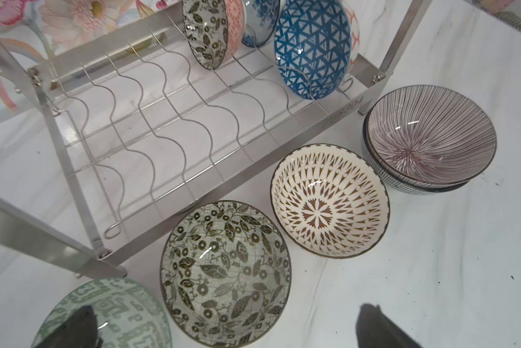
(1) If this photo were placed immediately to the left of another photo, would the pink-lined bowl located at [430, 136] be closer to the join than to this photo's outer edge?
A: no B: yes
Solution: B
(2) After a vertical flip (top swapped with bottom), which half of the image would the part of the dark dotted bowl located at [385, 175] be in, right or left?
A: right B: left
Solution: A
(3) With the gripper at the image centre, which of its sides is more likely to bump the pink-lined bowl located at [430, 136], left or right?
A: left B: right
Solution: B
